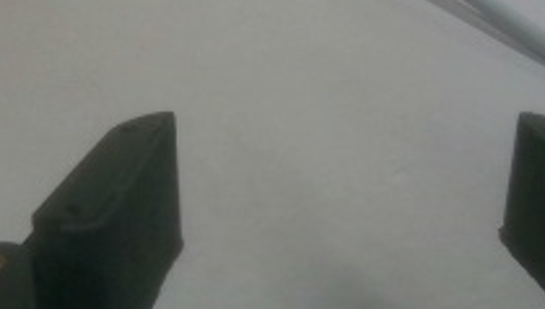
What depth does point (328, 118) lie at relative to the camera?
0.588ft

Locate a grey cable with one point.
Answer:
[520,27]

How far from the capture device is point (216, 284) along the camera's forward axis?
15.2cm

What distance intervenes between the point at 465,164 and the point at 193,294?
8.7 centimetres

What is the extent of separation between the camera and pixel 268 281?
0.15 metres

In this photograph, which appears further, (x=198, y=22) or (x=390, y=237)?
(x=198, y=22)

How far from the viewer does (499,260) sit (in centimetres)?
15.3

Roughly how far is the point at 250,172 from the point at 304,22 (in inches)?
2.54

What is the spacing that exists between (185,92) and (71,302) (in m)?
0.12

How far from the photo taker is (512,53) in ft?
0.63

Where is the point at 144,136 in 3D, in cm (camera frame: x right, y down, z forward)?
(-1.9, -0.3, 8.6)

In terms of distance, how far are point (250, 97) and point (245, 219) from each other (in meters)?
0.04

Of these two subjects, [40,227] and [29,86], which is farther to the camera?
[29,86]

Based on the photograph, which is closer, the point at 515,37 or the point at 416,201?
the point at 416,201

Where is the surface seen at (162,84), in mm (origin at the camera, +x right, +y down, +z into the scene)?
(-36, -23, 187)

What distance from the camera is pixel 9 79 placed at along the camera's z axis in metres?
0.19

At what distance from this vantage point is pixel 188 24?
0.20m

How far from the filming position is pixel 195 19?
203 millimetres
